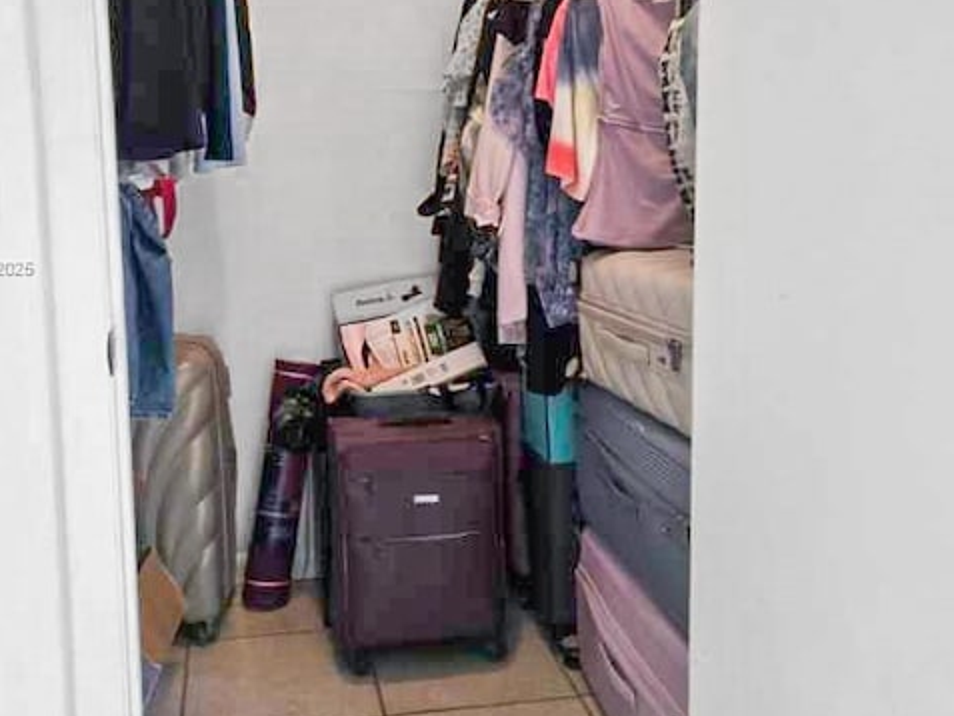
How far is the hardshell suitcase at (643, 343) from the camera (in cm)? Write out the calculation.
Edges: (684, 248), (684, 437)
Physical size ≈ 33.6 cm
Size in pixels = 437 - 248 = 189 px
Focal length ≈ 1140 px
Depth = focal length × physical size / size in pixels = 1140 × 33.6 / 189 = 202.7 cm
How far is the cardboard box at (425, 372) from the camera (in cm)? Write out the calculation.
Edges: (374, 395), (482, 350)
Physical size ≈ 29.5 cm
Size in pixels = √((482 - 374)² + (395 - 350)²) = 117 px
Depth = focal length × physical size / size in pixels = 1140 × 29.5 / 117 = 287.4 cm
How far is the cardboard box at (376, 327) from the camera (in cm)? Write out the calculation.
Edges: (331, 304), (433, 304)
Physical size ≈ 27.8 cm
Size in pixels = 433 - 331 = 102 px
Depth = focal length × physical size / size in pixels = 1140 × 27.8 / 102 = 310.7 cm
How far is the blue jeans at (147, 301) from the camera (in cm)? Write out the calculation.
Edges: (140, 188), (150, 420)
Physical size ≈ 35.3 cm
Size in pixels = √((150 - 140)² + (420 - 188)²) = 232 px
Depth = focal length × physical size / size in pixels = 1140 × 35.3 / 232 = 173.5 cm
